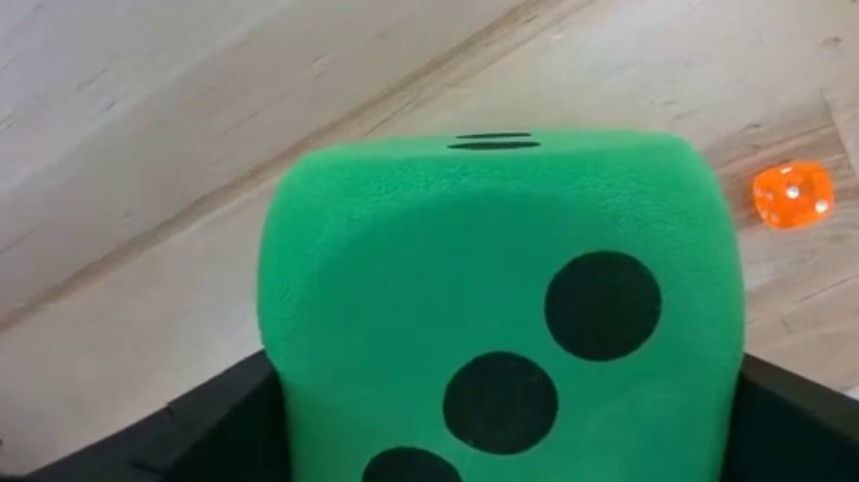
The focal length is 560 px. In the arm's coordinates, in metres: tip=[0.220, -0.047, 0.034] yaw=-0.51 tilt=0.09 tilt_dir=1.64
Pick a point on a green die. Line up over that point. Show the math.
Green die: at (500, 349)
Where the gripper would land: (500, 357)
Offset right in the picture ≈ -0.001 m
Offset up in the picture ≈ 0.012 m
Picture right, in the arm's axes = (cos(yaw), sin(yaw)) = (cos(-0.51), sin(-0.51)) = (0.873, -0.488)
Picture up, in the arm's axes = (-sin(yaw), cos(yaw)) = (0.488, 0.873)
Move = offset right × picture right + offset up × picture up = -0.001 × (0.873, -0.488) + 0.012 × (0.488, 0.873) = (0.005, 0.011) m
Target = tip + move = (0.220, -0.047) + (0.005, 0.011) = (0.225, -0.036) m
Length of the move = √(0.005² + 0.011²) = 0.012 m
Lined up before moving (within 0.02 m)? 0.012 < 0.02, so yes
